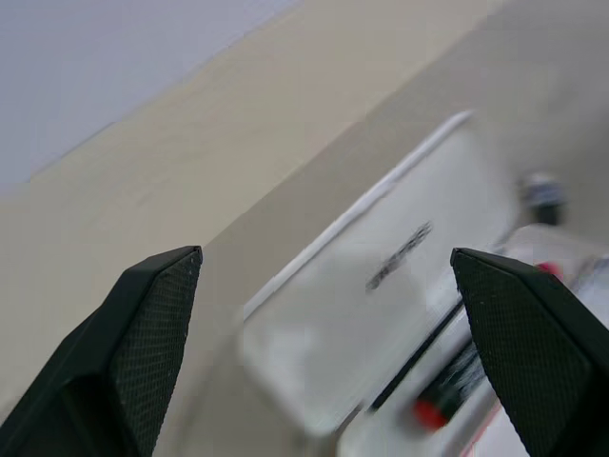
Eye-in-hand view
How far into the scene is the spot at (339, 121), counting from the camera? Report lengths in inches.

18.3 in from the camera.

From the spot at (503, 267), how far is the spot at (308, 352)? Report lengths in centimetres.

That's roughly 15.2 cm.

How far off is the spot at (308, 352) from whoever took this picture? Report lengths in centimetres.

The depth is 21.3 cm.

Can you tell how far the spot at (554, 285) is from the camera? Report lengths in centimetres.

It's about 7.2 cm away.

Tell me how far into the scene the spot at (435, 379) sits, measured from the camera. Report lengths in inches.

It's 8.4 in away.

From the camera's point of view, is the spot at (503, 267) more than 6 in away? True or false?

false

